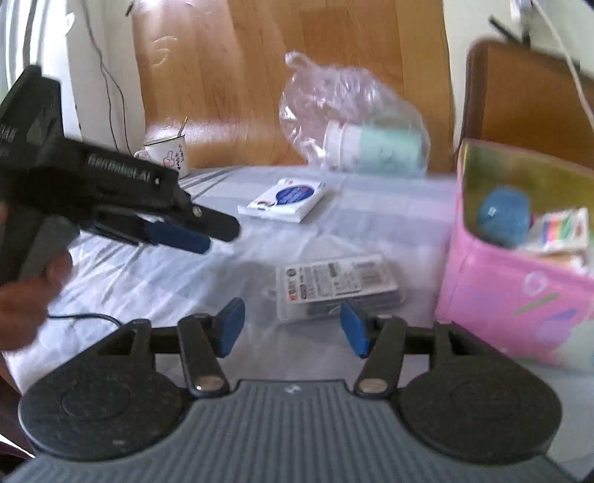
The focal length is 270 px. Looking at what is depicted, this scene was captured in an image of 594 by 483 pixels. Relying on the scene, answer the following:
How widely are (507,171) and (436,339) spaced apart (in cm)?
36.7

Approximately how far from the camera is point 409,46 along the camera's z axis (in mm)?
364

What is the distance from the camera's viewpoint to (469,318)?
0.119 meters

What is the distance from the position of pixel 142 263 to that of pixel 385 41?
50.0 centimetres

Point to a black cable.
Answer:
(82, 317)

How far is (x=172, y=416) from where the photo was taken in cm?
4.2

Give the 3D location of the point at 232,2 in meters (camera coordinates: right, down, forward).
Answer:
(-0.125, -0.475, 0.403)

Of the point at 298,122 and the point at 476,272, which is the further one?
the point at 298,122

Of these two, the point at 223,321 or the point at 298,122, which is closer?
the point at 223,321

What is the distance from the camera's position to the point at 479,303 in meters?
0.112

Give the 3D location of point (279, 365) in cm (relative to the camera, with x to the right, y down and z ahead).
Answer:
(-0.8, 7.6, 14.6)

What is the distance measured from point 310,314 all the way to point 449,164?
1.416ft

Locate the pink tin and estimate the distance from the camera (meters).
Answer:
[512,297], 0.099 meters

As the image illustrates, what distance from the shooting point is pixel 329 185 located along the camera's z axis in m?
0.381

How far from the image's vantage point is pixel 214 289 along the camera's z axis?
208 mm

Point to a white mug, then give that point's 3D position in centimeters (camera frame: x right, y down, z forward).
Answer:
[167, 154], at (-24.2, -15.3, 47.4)

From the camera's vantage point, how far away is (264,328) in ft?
0.563

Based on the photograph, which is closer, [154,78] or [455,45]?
[455,45]

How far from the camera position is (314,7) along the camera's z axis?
1.222 feet

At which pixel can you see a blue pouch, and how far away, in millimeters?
(503,216), 204 millimeters

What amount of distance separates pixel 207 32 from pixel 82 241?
0.496 meters
